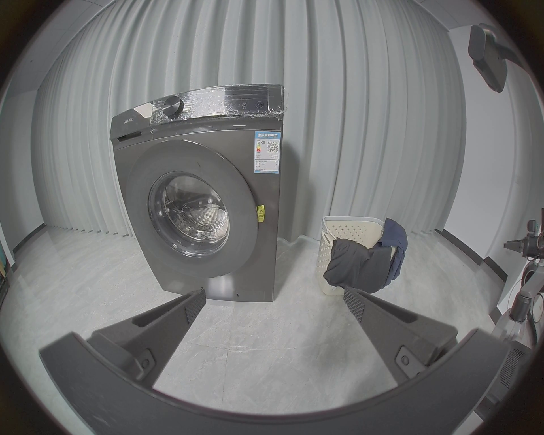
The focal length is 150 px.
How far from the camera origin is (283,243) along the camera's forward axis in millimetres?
1128

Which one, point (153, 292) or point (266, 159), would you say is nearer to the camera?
point (266, 159)

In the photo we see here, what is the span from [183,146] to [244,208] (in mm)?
230

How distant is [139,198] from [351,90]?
50.57 inches

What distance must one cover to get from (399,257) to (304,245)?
67.2 centimetres

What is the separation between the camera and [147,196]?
394 millimetres

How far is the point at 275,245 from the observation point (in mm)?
499

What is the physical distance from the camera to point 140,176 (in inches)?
13.98

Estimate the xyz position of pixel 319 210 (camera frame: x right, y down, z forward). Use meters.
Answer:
(0.350, -0.048, 1.052)

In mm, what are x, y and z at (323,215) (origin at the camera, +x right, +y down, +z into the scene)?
(381, -10, 1041)

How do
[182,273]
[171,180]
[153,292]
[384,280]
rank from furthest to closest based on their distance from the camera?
[153,292]
[384,280]
[182,273]
[171,180]

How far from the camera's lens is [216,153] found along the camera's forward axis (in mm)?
326

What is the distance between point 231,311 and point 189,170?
62.4 centimetres

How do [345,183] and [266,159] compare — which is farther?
[345,183]

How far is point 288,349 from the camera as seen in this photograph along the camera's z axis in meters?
0.46

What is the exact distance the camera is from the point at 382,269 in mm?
549

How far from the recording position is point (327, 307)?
2.070 ft

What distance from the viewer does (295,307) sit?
640mm

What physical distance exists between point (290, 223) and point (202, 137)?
2.706ft

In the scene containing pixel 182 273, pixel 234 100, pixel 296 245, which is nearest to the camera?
pixel 234 100

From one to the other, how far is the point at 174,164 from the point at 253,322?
675 millimetres

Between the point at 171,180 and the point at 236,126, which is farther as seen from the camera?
the point at 171,180

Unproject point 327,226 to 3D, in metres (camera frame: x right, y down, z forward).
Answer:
(0.307, 0.053, 0.775)
